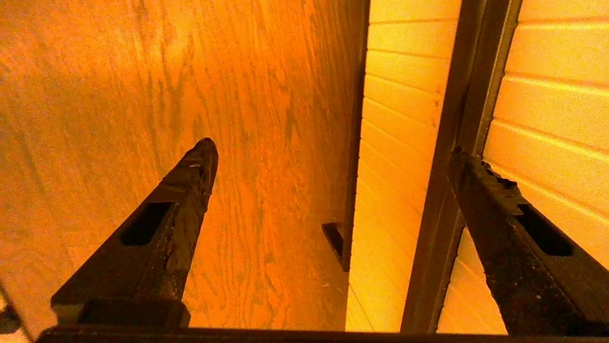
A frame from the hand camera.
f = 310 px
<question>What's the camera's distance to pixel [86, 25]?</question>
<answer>~0.311 metres</answer>
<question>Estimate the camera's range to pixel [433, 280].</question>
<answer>~0.184 metres</answer>
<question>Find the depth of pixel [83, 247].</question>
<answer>~0.404 metres</answer>
